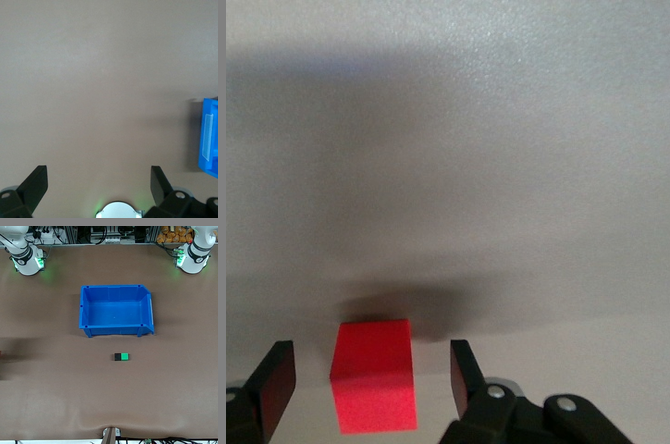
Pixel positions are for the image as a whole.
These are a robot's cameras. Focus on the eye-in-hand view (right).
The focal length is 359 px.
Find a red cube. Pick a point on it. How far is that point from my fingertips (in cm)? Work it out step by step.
Where the fingertips would meet: at (372, 353), depth ≈ 16.4 cm
Red cube: at (372, 388), depth ≈ 15.0 cm
Ahead = object depth − fingertip depth = 15.0 − 16.4 = -1.4 cm
Right of the fingertips ≈ 0.1 cm
Down from the fingertips ≈ 1.0 cm
Straight-line distance = √(ahead² + right² + down²) = √((-1.4)² + 0.1² + 1.0²) = 1.7 cm
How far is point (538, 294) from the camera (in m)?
0.172
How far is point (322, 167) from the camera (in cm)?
14.8
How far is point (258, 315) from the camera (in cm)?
17.6
